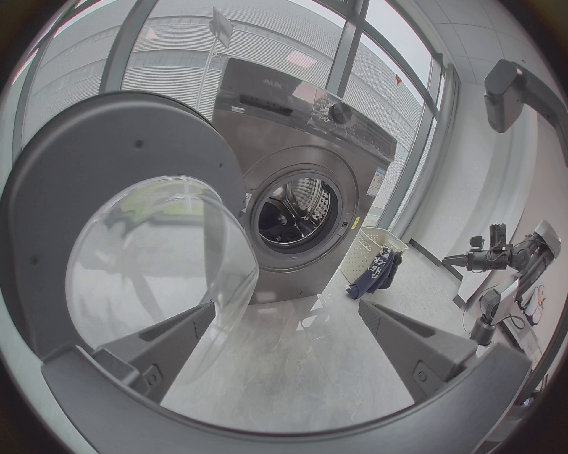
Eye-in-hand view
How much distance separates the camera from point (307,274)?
About 65.3 cm
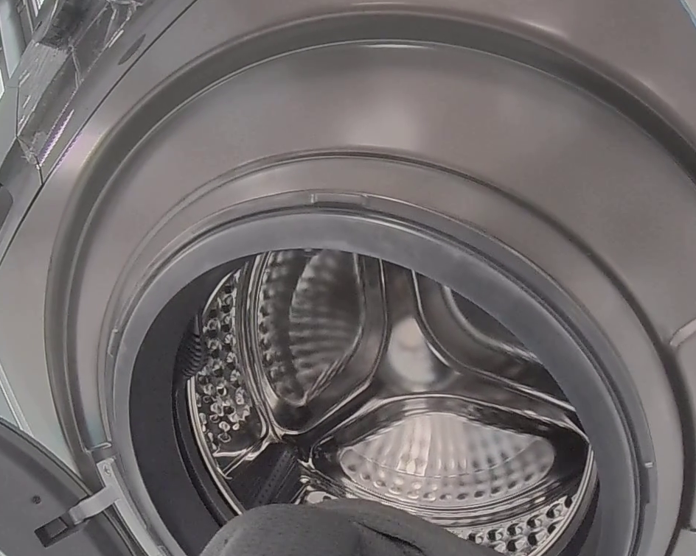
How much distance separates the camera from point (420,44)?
About 12.9 cm
